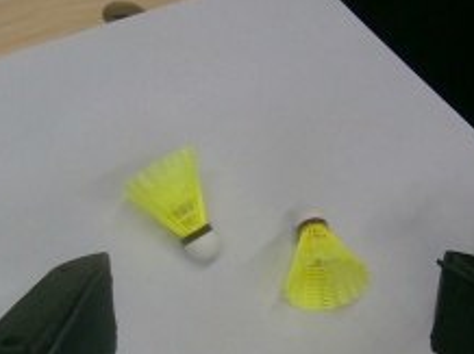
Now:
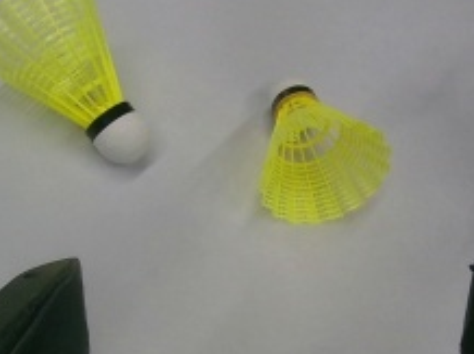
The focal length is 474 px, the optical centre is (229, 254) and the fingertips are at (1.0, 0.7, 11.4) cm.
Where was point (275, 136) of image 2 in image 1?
[298, 253]
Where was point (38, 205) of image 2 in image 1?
[147, 284]
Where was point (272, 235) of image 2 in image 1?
[289, 316]
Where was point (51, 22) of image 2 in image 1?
[172, 178]
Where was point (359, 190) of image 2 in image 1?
[349, 291]
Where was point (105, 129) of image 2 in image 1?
[194, 241]
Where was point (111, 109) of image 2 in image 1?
[200, 229]
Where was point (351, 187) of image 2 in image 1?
[343, 289]
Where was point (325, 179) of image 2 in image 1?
[327, 280]
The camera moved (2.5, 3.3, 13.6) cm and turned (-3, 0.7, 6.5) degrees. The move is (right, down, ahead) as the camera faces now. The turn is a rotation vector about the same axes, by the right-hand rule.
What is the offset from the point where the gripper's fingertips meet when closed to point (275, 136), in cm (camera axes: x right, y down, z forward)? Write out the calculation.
Same point in image 1: (298, 253)
Lens distortion: small
With the camera's turn undone = (298, 253) rotated by (3, -0.7, -6.5) degrees = (290, 221)
Disparity in y = 221 - 136 = 85 px
Pixels from centre = 221 - 254 = -33 px
Depth = (focal length × move down - pixels from centre × move ahead) / disparity = (474 × 3.3 - (-33) × 13.6) / 85 = (1564.2 - (-448.8)) / 85 = 2013 / 85 = 23.7 cm
Right of the camera = (x - centre x) × depth / focal length = (275 - 229) × 23.7 / 474 = 2.3 cm
Down from the camera = (y - centre y) × depth / focal length = (136 - 254) × 23.7 / 474 = -5.9 cm
Offset = (right, down, depth) - fingertips = (2.3, -5.9, 23.7) - (1.0, 0.7, 11.4) = (1.3, -6.6, 12.3) cm
Between the fingers? no
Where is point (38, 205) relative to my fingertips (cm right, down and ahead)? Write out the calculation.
Same point in image 1: (147, 284)
Lens distortion: small
With the camera's turn undone = (147, 284) rotated by (3, -0.7, -6.5) degrees = (144, 269)
Disparity in x = 144 - 38 = 106 px
Pixels from centre = 144 - 229 = -85 px
Depth = (focal length × move right - pixels from centre × move ahead) / disparity = (474 × 2.5 - (-85) × 13.6) / 106 = (1185 - (-1156)) / 106 = 2341 / 106 = 22.1 cm
Right of the camera = (x - centre x) × depth / focal length = (38 - 229) × 22.1 / 474 = -8.9 cm
Down from the camera = (y - centre y) × depth / focal length = (205 - 254) × 22.1 / 474 = -2.3 cm
Offset = (right, down, depth) - fingertips = (-8.9, -2.3, 22.1) - (1.0, 0.7, 11.4) = (-9.9, -3.0, 10.7) cm
Between the fingers? no
